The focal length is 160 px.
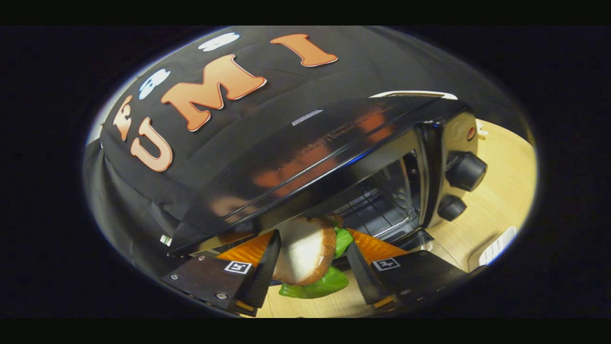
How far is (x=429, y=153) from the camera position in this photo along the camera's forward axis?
0.222ft

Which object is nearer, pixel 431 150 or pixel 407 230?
pixel 431 150

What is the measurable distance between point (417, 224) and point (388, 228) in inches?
1.53

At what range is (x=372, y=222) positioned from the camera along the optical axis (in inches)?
7.29

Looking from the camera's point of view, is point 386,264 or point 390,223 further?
point 390,223

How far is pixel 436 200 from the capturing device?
9.3 cm

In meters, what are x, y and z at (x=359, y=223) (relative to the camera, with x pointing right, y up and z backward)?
(0.067, -0.070, -0.198)

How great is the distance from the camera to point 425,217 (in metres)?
0.118

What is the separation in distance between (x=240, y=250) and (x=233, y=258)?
0.013 meters

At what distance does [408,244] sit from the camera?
0.458ft

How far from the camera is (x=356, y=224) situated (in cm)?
19.9

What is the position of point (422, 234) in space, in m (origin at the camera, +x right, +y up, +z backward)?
(0.132, -0.075, -0.137)

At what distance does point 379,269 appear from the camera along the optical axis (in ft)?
0.216

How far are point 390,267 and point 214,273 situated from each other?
97mm

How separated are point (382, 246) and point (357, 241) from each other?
21 millimetres

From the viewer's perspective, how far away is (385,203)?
19.1 cm

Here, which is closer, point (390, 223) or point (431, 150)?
point (431, 150)
